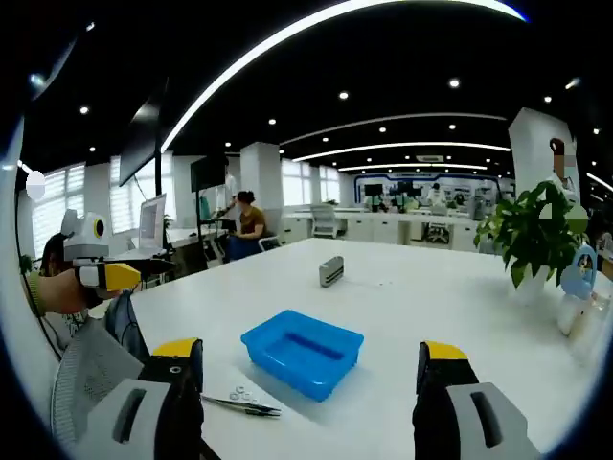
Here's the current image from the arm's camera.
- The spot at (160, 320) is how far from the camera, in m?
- 0.378 m
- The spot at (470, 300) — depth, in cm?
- 37.0 cm
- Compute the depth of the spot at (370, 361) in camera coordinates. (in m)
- 0.273 m
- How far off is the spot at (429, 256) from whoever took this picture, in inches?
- 27.1 in
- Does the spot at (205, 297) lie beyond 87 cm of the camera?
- No
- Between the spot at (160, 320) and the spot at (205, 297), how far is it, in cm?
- 15.3 cm
